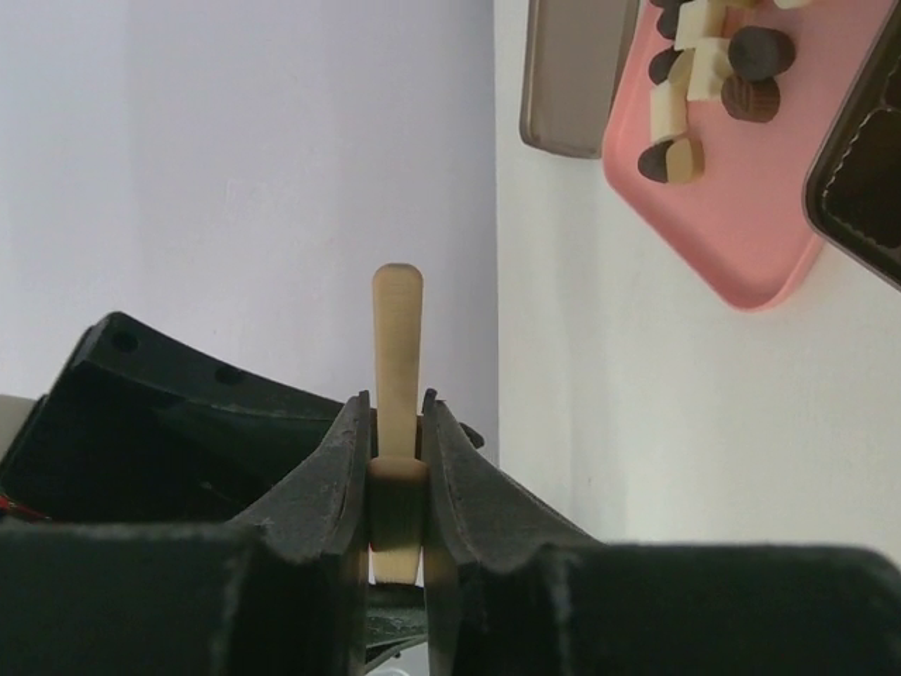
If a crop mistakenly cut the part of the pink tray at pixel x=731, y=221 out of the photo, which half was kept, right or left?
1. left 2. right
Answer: 1
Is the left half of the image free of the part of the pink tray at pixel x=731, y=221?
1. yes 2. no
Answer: 1
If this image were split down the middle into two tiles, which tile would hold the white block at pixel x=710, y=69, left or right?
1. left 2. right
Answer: 2
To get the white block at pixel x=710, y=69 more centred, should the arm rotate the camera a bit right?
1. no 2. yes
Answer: 2
